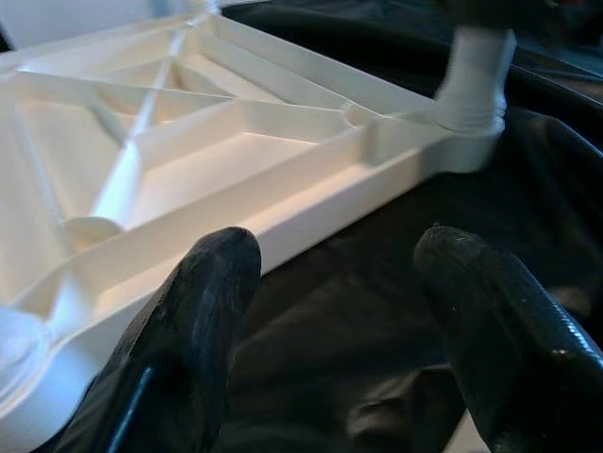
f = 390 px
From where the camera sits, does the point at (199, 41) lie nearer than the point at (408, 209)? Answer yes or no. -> no
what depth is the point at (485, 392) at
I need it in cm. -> about 7.0 cm
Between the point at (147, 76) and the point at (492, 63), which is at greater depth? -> the point at (147, 76)
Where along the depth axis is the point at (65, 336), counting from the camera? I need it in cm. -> about 16.1 cm
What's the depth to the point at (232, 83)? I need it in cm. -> about 41.6 cm
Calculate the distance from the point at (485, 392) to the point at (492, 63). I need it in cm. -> about 26.6 cm
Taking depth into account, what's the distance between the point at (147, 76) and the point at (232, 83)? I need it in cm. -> about 9.5 cm
